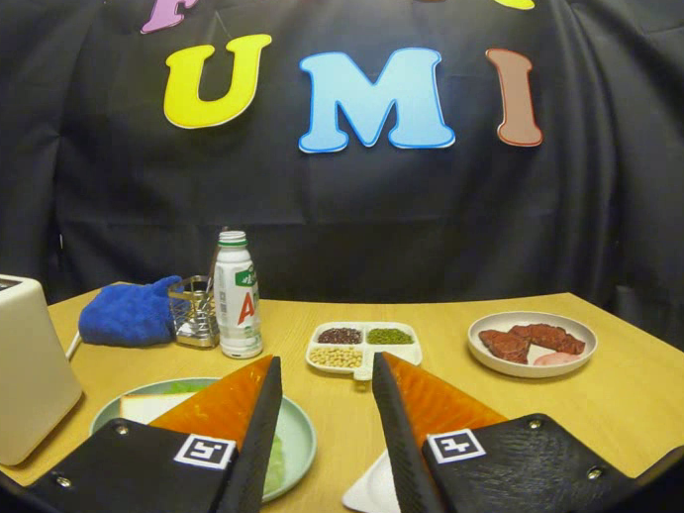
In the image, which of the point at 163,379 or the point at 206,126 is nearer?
the point at 163,379

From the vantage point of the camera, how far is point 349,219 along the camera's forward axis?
73.6cm

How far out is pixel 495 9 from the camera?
599 mm

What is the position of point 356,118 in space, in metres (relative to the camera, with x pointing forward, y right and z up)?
(0.690, 0.038, 0.366)

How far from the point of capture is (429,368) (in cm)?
41.5

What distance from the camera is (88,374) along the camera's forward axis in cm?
30.8

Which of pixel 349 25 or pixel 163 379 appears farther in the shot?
pixel 349 25

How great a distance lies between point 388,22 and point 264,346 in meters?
0.92

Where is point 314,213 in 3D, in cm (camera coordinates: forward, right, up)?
(74.0, -6.4, 11.3)

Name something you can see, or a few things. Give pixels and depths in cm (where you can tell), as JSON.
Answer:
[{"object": "white bottle", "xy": [237, 296], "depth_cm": 41.7}, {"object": "white tray", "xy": [373, 490]}, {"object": "wooden table", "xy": [635, 415]}, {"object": "blue cloth", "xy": [128, 314], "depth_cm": 41.1}, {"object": "pale green plate", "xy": [300, 435], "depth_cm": 25.3}, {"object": "small metal holder", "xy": [194, 311], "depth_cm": 45.2}]

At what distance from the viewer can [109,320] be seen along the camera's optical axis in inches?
15.41

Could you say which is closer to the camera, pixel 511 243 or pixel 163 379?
pixel 163 379

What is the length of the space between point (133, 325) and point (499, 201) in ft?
2.63

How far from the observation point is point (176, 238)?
30.81 inches

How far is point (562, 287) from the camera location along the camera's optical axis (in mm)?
735

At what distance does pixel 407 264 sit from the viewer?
29.51 inches

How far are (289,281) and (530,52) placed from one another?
3.247 feet

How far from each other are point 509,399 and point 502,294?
1.607 feet
